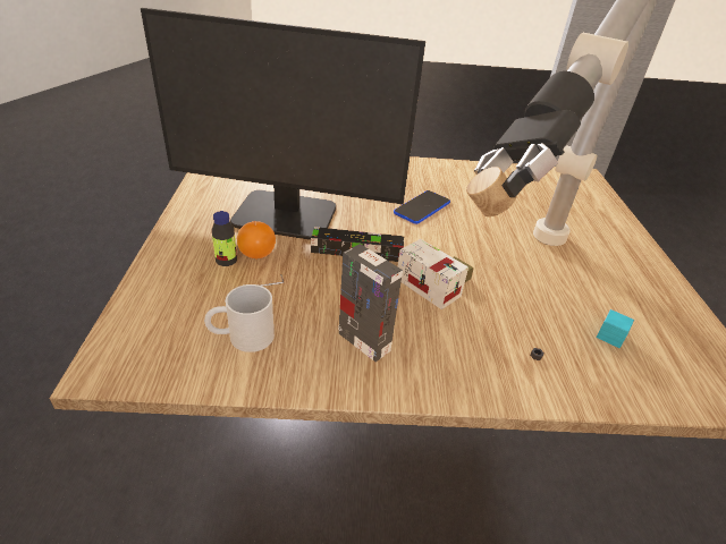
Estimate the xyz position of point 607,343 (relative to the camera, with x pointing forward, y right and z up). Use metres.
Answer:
(0.914, 0.446, -0.132)

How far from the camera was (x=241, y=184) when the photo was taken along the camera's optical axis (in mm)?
1285

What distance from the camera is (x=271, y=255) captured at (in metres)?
1.054

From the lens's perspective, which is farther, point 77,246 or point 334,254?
point 77,246

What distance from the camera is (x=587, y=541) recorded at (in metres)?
1.348

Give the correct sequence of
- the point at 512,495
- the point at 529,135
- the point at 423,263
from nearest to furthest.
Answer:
the point at 529,135 → the point at 423,263 → the point at 512,495

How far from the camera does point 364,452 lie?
4.955 feet

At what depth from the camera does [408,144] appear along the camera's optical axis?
3.347 ft

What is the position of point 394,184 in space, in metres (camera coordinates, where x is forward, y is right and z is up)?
(1.079, 0.067, 0.190)

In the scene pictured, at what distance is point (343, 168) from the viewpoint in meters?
1.077

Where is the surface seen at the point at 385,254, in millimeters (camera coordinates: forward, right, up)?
(1057, 47, 37)

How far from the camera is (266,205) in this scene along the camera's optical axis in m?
1.191

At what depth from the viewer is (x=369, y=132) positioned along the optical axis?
1018mm

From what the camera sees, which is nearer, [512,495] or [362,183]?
[362,183]

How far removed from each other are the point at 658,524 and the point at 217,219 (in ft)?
4.718

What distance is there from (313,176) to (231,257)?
0.257 metres

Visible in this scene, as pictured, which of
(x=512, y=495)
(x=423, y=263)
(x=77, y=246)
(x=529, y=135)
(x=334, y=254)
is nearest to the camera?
(x=529, y=135)

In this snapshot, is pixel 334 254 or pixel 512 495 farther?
pixel 512 495

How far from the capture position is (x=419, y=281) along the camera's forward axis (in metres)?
0.971

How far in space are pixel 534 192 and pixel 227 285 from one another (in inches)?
34.10

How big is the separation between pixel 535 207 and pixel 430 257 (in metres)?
0.483

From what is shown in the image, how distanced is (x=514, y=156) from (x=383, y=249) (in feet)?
1.331

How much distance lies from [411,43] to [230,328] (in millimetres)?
596
